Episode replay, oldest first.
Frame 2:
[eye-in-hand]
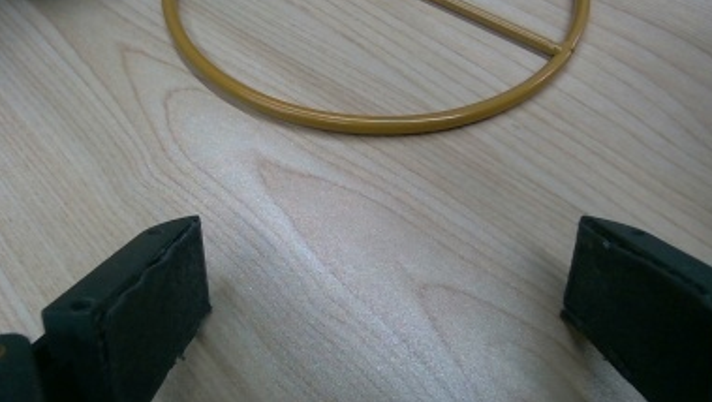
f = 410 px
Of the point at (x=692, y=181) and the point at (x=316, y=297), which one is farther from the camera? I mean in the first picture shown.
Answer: I'd go with the point at (x=692, y=181).
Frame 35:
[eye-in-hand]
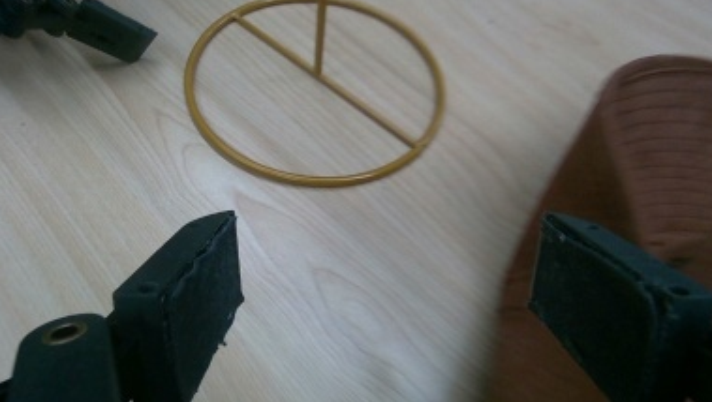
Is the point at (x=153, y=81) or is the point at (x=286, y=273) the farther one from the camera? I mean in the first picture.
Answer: The point at (x=153, y=81) is further.
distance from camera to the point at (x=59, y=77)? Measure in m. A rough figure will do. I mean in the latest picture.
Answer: 0.23 m, roughly.
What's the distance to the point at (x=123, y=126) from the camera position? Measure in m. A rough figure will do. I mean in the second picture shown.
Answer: It's 0.22 m away.
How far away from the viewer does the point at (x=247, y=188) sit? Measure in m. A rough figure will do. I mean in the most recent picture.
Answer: Depth: 0.21 m.
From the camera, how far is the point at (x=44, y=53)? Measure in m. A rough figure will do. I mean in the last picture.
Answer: It's 0.24 m away.
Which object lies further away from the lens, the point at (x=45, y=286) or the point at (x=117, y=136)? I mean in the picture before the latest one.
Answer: The point at (x=117, y=136) is farther.
